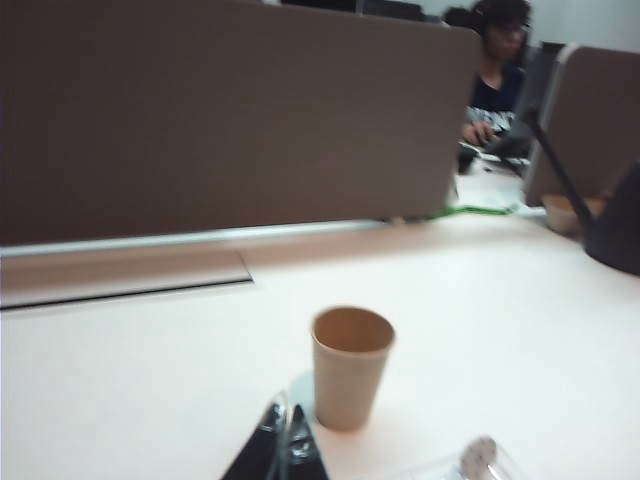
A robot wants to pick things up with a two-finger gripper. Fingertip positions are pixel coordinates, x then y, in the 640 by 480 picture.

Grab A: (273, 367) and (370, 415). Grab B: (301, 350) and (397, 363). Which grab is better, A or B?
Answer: B

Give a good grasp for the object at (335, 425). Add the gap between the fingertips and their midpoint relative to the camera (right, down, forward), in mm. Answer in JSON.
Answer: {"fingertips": [[298, 347], [400, 365]], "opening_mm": 90, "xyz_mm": [18, 101, 397]}

